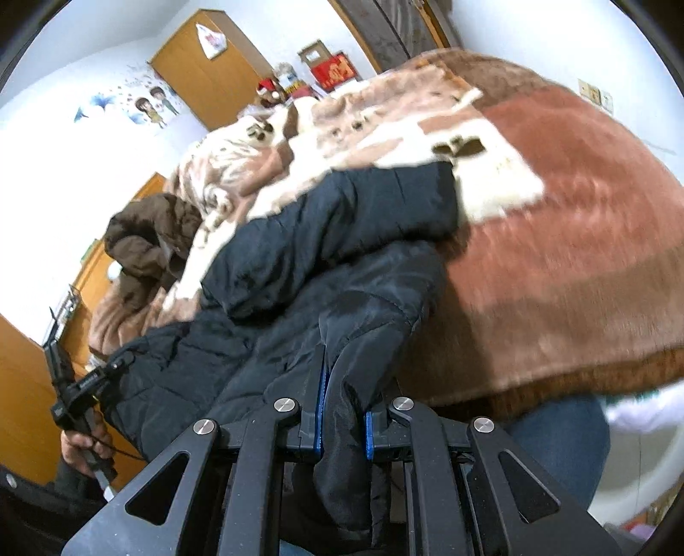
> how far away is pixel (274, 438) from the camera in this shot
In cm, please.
6.3 centimetres
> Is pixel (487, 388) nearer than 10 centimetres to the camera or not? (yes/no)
No
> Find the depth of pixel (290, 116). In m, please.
0.886 metres
